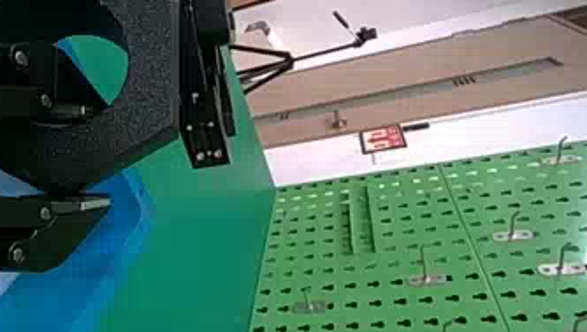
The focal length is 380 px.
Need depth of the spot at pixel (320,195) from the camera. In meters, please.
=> Maybe 1.158 meters.
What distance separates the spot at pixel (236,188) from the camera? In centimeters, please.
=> I'd say 90.2 centimeters.
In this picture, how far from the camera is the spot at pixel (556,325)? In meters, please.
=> 0.691 meters.
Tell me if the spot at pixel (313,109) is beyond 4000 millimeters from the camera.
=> No
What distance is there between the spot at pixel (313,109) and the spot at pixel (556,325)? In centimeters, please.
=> About 141.8 centimeters apart.
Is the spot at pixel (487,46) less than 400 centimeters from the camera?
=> Yes
